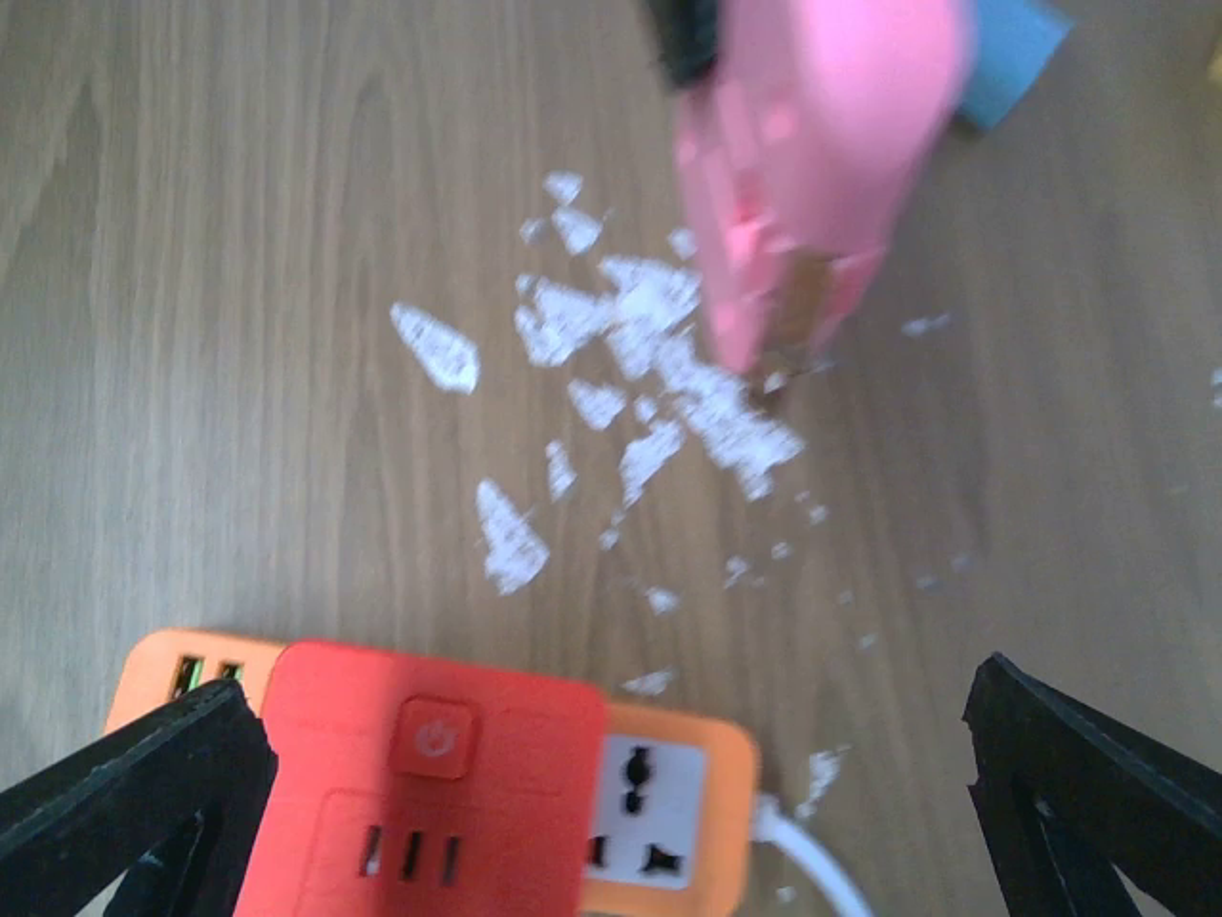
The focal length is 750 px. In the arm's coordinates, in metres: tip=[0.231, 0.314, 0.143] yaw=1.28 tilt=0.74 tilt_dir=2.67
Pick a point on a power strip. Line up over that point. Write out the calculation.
Power strip: at (676, 772)
Where the gripper would land: (583, 704)
Gap right in the picture ≈ 0.031 m
Gap up in the picture ≈ -0.020 m
Picture right, in the arm's axes = (cos(yaw), sin(yaw)) = (cos(1.28), sin(1.28)) = (0.287, 0.958)
Picture up, in the arm's axes = (-sin(yaw), cos(yaw)) = (-0.958, 0.287)
Move = gap right × picture right + gap up × picture up = 0.031 × (0.287, 0.958) + (-0.020) × (-0.958, 0.287) = (0.028, 0.024) m
Goal = tip + move = (0.231, 0.314) + (0.028, 0.024) = (0.259, 0.338) m
Distance to move = √(0.028² + 0.024²) = 0.037 m
Lined up to begin with (within 0.02 m)? 0.037 ≥ 0.02, so no
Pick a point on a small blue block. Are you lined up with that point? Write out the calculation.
Small blue block: at (1020, 33)
Where the gripper would land: (583, 704)
Gap right in the picture ≈ 0.165 m
Gap up in the picture ≈ 0.225 m
Picture right, in the arm's axes = (cos(yaw), sin(yaw)) = (cos(1.28), sin(1.28)) = (0.287, 0.958)
Picture up, in the arm's axes = (-sin(yaw), cos(yaw)) = (-0.958, 0.287)
Move = gap right × picture right + gap up × picture up = 0.165 × (0.287, 0.958) + 0.225 × (-0.958, 0.287) = (-0.168, 0.223) m
Goal = tip + move = (0.231, 0.314) + (-0.168, 0.223) = (0.063, 0.537) m
Distance to move = √((-0.168)² + 0.223²) = 0.279 m
Lined up (within 0.02 m)? 0.279 ≥ 0.02, so no
